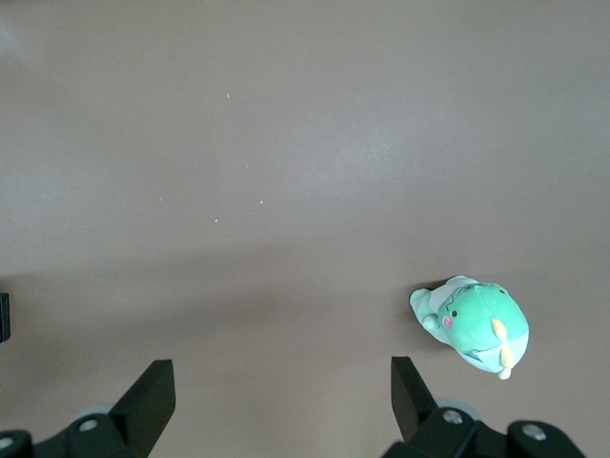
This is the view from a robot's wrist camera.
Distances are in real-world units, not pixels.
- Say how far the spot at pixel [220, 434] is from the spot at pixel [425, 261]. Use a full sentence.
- Taking depth into account, the spot at pixel [220, 434] and the spot at pixel [425, 261] are 0.467m apart.
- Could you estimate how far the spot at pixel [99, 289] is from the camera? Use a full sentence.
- From where the picture was taken, the spot at pixel [99, 289] is about 0.621m away.
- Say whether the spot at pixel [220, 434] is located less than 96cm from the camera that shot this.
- yes
